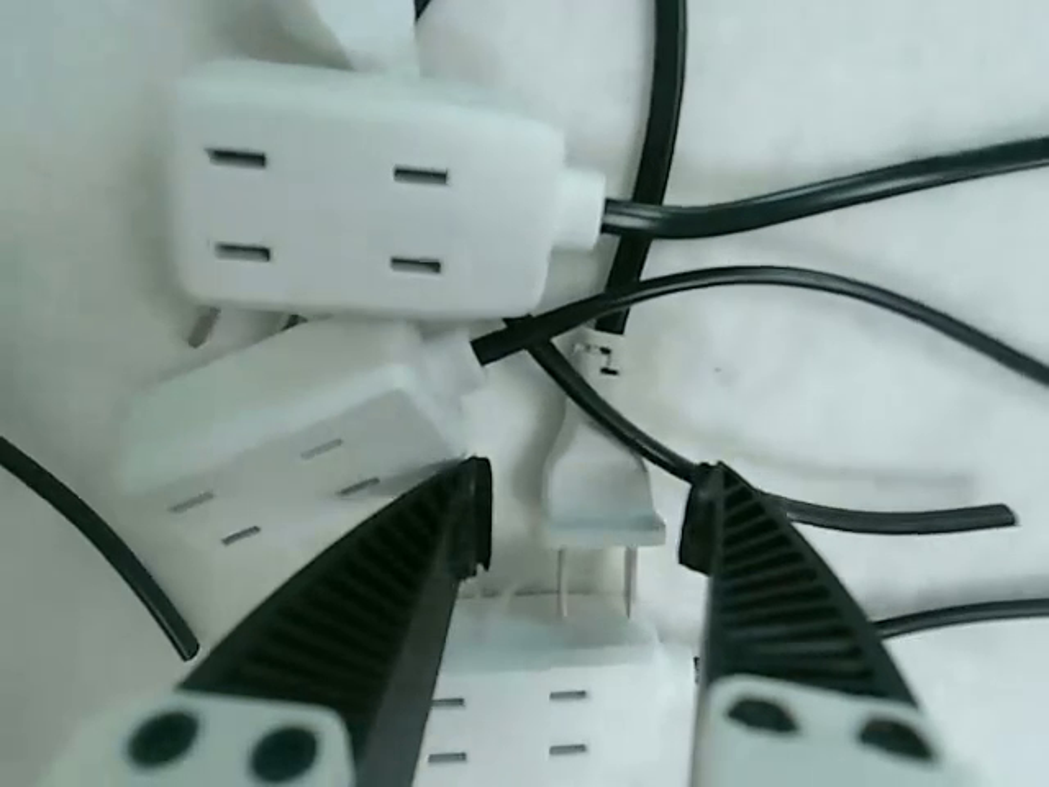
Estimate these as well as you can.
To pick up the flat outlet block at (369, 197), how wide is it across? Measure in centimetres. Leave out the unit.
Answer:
3.0
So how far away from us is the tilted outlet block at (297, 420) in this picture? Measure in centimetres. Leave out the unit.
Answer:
10.7
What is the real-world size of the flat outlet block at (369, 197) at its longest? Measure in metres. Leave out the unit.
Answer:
0.056
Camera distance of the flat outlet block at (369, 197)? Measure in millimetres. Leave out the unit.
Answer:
94
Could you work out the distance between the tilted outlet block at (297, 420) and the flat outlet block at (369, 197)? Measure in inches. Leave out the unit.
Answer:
1.4
